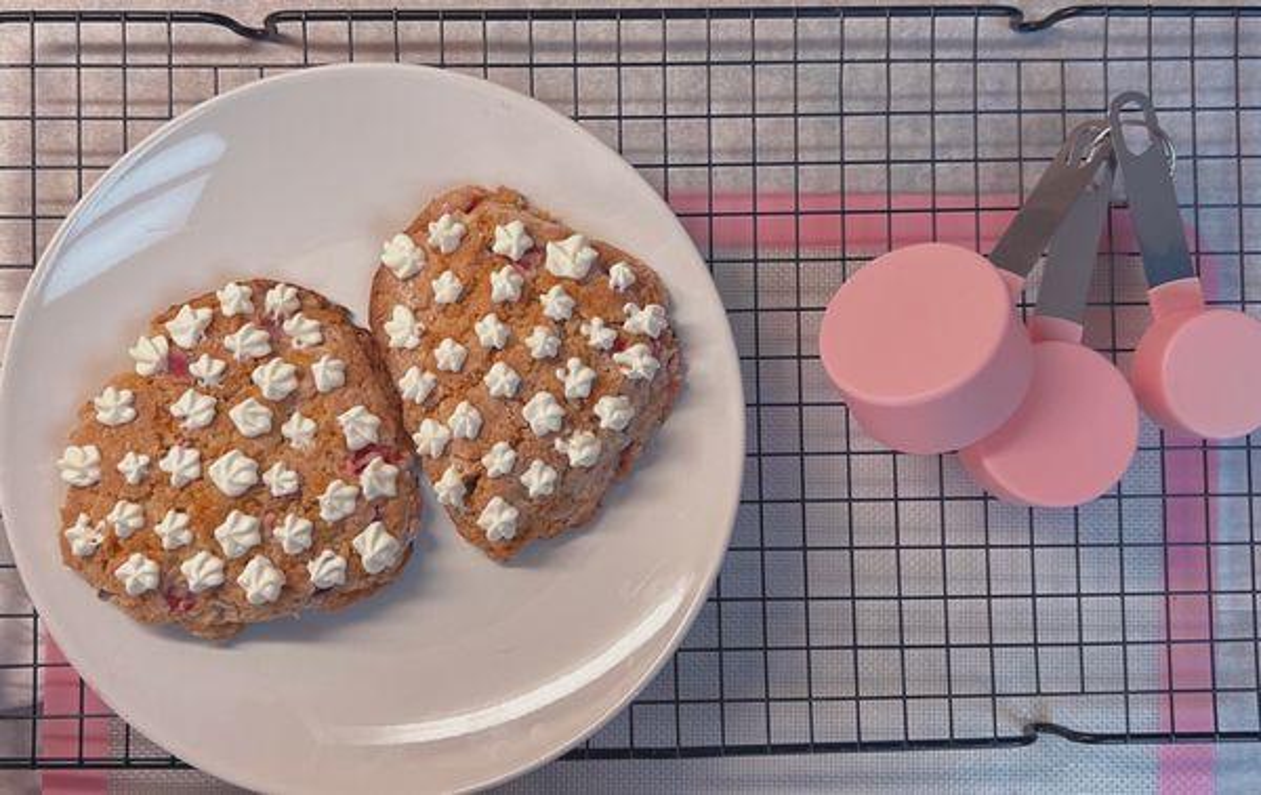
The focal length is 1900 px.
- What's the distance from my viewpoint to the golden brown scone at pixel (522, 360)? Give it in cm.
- Around 60.6 centimetres
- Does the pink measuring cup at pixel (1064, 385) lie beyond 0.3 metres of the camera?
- Yep
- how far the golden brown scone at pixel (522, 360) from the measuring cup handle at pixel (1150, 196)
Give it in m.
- Around 0.219 metres
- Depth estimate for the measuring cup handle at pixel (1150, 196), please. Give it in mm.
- Around 637 millimetres
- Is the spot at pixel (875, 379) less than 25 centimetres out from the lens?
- Nope
